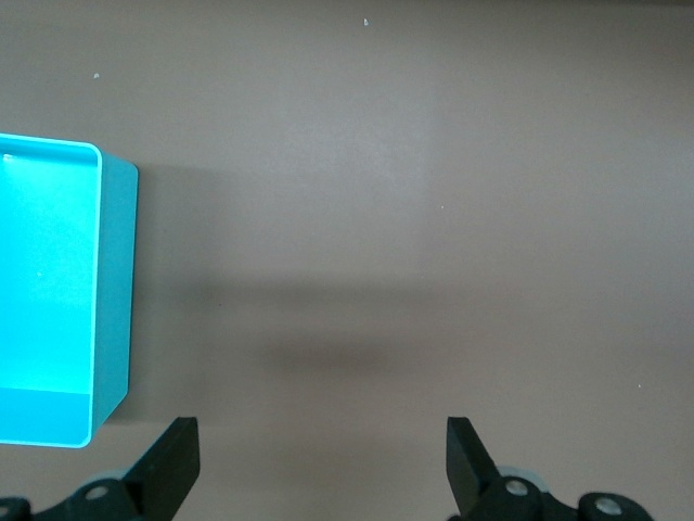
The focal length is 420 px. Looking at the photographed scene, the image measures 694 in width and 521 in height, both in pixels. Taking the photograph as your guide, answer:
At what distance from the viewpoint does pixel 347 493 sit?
0.569 m

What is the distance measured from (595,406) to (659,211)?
0.270 meters

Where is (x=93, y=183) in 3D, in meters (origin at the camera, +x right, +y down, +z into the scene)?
(-0.300, -0.095, 0.487)

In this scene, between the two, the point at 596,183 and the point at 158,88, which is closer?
the point at 158,88

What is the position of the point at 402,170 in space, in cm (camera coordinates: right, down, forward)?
(6.3, -11.4, 50.7)

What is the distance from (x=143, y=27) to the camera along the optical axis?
469 millimetres

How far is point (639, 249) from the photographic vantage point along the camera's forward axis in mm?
537

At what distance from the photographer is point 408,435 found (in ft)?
1.838

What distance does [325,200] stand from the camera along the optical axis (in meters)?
0.508

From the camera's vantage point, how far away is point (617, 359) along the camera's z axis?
0.559 metres

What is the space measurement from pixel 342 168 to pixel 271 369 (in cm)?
26.7

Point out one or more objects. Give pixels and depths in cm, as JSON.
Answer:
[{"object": "teal bin", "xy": [117, 283], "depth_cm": 47.3}]

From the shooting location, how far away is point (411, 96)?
49.4 cm

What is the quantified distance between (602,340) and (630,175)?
21.5 centimetres

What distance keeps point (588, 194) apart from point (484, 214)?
134 mm

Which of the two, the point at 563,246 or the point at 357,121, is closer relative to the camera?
the point at 357,121

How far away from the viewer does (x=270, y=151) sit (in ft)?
1.629
